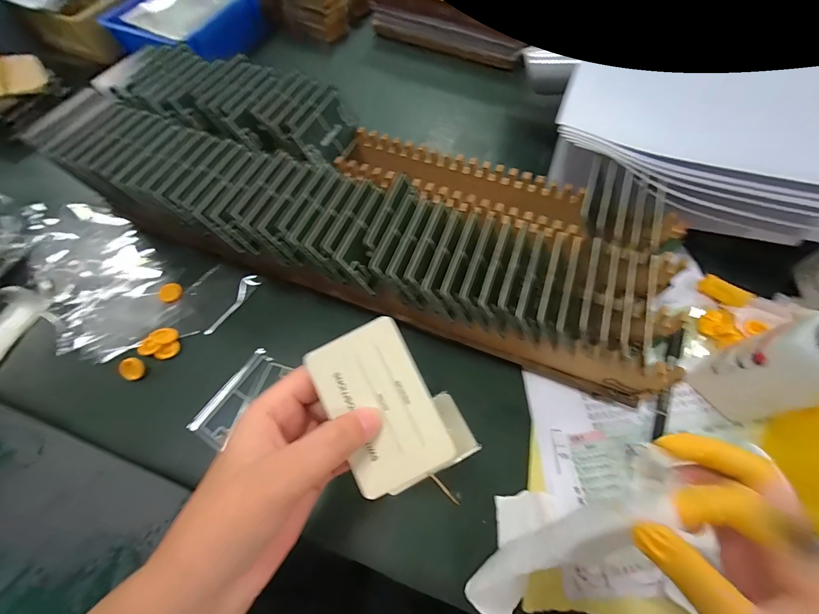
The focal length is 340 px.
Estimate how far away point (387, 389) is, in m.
0.186
